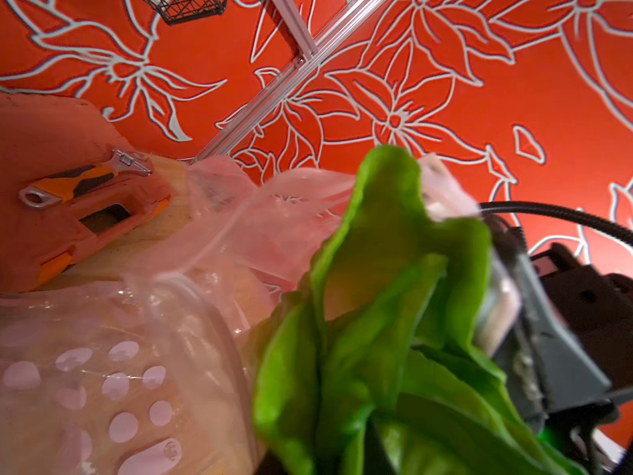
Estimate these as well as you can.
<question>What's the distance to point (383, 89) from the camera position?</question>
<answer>About 582 mm</answer>
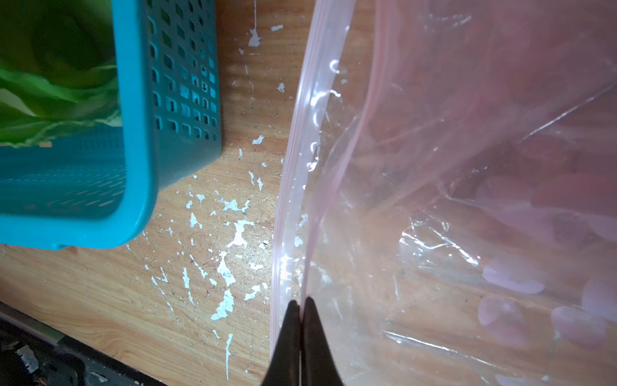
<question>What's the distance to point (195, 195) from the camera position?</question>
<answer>About 210 mm</answer>
